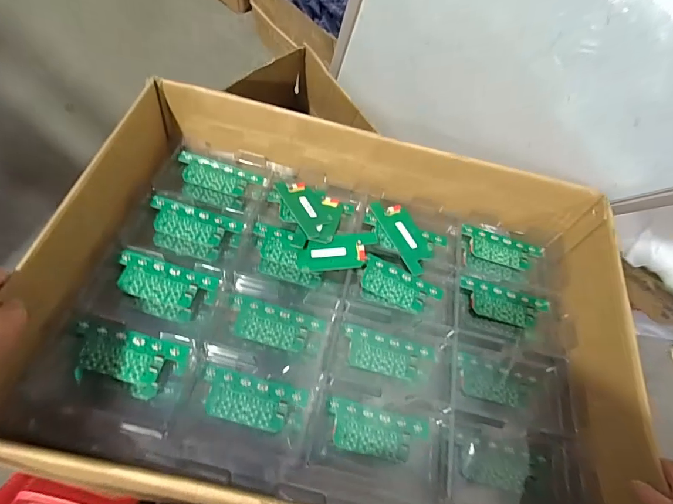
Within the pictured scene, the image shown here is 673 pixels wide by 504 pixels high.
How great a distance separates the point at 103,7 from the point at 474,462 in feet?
5.035

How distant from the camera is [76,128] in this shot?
3.937 feet

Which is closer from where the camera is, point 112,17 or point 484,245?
point 484,245

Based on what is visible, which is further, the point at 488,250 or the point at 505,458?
the point at 488,250

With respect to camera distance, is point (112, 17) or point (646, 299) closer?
point (646, 299)

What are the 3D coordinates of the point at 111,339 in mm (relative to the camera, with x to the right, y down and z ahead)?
(-267, 104, 473)

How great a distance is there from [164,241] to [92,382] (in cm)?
20.8

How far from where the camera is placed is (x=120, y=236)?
1.823 feet

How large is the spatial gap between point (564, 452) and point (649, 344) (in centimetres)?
132.4

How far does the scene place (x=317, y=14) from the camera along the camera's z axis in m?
1.037

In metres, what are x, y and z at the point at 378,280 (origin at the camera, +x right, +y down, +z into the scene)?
(0.060, 0.041, 0.579)

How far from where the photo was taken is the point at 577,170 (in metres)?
0.624

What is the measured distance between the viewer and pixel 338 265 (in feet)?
1.868

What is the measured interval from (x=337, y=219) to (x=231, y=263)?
0.176 metres

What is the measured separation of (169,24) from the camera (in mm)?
1230

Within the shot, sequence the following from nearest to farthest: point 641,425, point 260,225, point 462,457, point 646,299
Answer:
1. point 641,425
2. point 462,457
3. point 260,225
4. point 646,299

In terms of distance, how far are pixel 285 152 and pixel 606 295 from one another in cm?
50.2

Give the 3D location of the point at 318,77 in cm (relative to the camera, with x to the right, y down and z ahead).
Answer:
(-4.0, -38.0, 86.8)

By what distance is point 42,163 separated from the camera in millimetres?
1167

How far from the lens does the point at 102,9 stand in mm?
1227

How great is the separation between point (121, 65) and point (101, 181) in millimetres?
965

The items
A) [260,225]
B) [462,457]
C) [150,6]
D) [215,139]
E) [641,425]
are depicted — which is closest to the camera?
[641,425]

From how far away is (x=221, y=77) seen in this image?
4.259 feet
